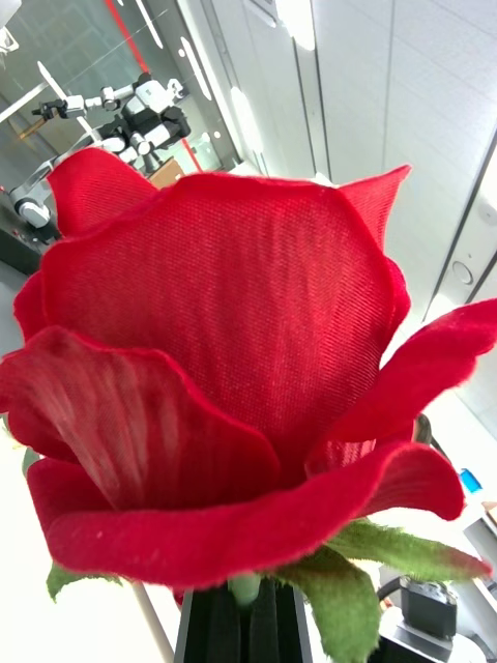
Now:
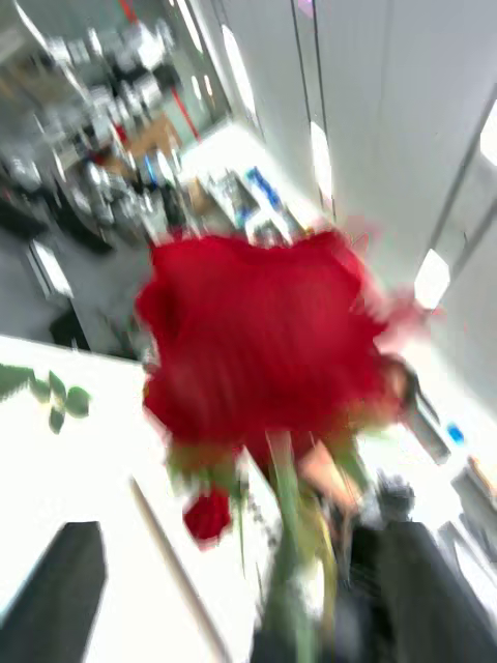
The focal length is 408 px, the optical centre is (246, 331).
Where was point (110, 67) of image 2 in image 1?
[121, 113]
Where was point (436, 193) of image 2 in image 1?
[439, 234]
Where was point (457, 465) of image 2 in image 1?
[470, 514]
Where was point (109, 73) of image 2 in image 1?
[120, 118]
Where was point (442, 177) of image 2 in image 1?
[445, 219]
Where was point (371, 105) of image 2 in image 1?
[373, 150]
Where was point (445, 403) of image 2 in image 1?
[455, 447]
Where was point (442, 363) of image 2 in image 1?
[451, 405]
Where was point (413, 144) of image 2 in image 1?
[416, 187]
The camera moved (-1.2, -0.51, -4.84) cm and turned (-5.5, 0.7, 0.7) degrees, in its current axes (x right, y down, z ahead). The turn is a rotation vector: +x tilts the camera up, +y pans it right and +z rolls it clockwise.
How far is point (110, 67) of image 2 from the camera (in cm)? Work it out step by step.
Match in image 1: (121, 113)
Lens distortion: small
Without the rotation = (121, 113) rotated by (5.5, -0.7, -0.7) degrees = (105, 60)
Parallax in y = 60 - 67 = -7 px, too small to triangulate
Depth by eye ≈ 239.5 cm
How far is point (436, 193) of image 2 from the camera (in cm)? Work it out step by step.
Match in image 1: (439, 234)
Lens distortion: small
Without the rotation = (439, 234) rotated by (5.5, -0.7, -0.7) degrees = (437, 190)
Parallax in y = 190 - 193 = -3 px, too small to triangulate
Depth by eye ≈ 356.5 cm
